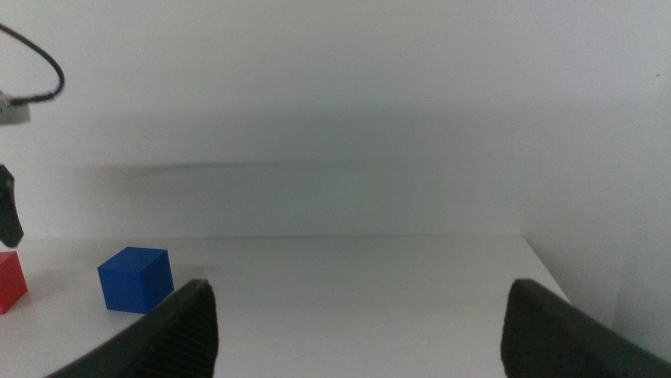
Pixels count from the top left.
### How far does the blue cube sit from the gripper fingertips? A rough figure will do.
42 centimeters from the fingertips.

